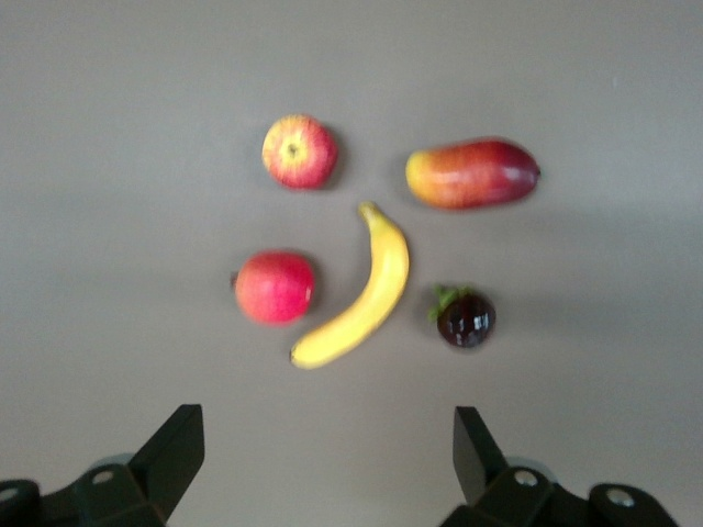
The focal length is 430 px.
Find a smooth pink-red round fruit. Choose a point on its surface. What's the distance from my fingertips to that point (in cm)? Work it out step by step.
Where the fingertips would meet: pixel (328, 429), depth ≈ 16.4 cm
Smooth pink-red round fruit: pixel (275, 282), depth ≈ 41.5 cm
Forward = object depth - fingertip depth = 41.5 - 16.4 = 25.1 cm
Right of the fingertips ≈ -6.7 cm
Down from the fingertips ≈ -4.8 cm
Total distance = √(forward² + right² + down²) = √(25.1² + (-6.7)² + (-4.8)²) = 26.4 cm
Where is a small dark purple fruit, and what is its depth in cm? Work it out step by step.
Position in the image: (465, 315)
Edges: (429, 316), (494, 318)
Apparent span = √((494 - 429)² + (318 - 316)²) = 65 px
True span ≈ 6.4 cm
Depth = focal length × true span / apparent span = 430 × 6.4 / 65 = 42.3 cm
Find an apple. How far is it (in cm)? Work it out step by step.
Position in the image: (299, 153)
Edges: (269, 129), (328, 176)
Apparent span = √((328 - 269)² + (176 - 129)²) = 75 px
True span ≈ 7.0 cm
Depth = focal length × true span / apparent span = 430 × 7.0 / 75 = 40.1 cm
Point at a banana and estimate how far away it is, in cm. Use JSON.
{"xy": [333, 339], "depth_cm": 44.9}
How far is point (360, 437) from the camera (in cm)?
50.5
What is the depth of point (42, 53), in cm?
46.7
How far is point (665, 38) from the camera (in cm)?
38.8
